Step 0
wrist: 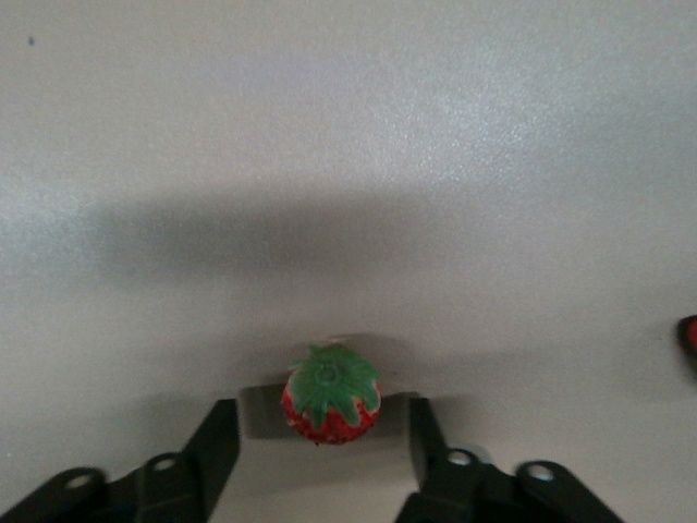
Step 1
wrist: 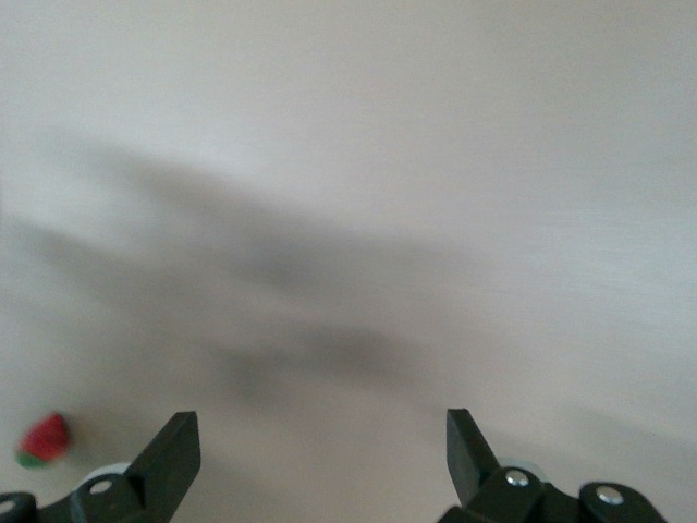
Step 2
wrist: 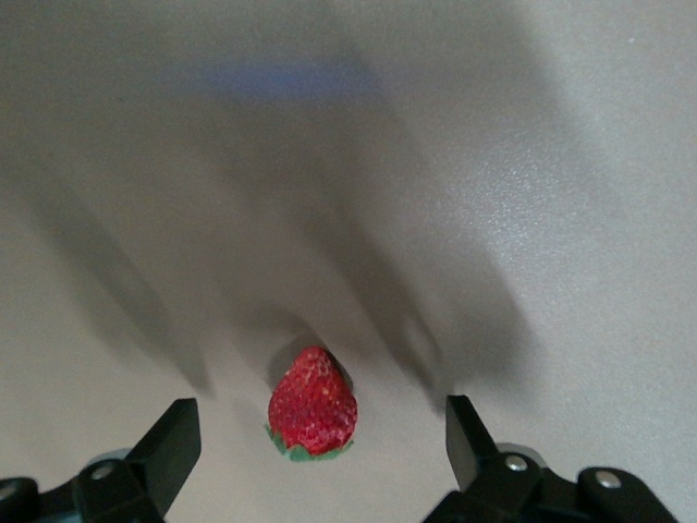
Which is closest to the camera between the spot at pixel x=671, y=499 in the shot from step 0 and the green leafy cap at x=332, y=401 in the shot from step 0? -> the green leafy cap at x=332, y=401 in the shot from step 0
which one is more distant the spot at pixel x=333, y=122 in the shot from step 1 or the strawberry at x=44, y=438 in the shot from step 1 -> the strawberry at x=44, y=438 in the shot from step 1
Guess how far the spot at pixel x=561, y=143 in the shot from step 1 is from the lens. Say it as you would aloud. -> twenty-three centimetres
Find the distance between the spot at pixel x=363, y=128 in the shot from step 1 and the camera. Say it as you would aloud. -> twenty-six centimetres
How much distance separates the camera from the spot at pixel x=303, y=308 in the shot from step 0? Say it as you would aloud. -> fifteen centimetres
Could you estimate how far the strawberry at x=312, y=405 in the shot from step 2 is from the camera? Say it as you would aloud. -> fourteen centimetres
